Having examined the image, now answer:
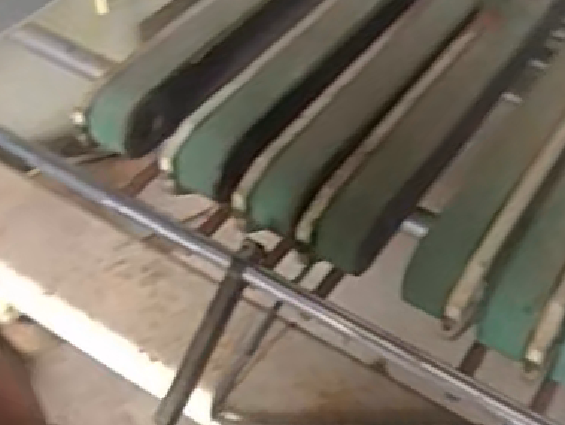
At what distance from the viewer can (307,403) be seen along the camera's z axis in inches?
47.34

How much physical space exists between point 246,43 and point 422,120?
214mm

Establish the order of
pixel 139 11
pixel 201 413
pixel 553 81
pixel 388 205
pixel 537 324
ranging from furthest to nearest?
pixel 139 11 → pixel 201 413 → pixel 553 81 → pixel 388 205 → pixel 537 324

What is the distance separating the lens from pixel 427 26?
3.052 feet

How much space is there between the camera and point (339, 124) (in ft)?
2.70

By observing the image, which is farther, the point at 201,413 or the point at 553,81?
the point at 201,413

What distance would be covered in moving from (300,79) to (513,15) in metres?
0.27

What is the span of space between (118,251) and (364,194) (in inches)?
27.48

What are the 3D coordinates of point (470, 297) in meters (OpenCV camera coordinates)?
(0.158, 0.072, 0.726)

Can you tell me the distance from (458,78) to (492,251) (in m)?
0.22

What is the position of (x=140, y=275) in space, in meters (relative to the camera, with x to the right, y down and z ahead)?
(-0.214, 0.094, 1.344)

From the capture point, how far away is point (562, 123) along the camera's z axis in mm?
832

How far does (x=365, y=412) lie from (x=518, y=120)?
51.4 cm

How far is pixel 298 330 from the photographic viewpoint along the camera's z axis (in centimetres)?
128.9

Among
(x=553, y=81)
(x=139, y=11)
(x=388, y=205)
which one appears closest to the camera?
(x=388, y=205)

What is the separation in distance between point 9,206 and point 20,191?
0.113ft

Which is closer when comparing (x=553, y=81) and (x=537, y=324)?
(x=537, y=324)

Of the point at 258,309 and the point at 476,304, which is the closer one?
the point at 476,304

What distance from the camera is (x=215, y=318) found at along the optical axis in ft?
2.46

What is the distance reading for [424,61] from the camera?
2.907 feet

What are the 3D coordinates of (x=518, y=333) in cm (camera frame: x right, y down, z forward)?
(19.1, 9.8, 69.9)

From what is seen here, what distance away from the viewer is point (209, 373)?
123.0 cm

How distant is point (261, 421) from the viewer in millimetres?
1182
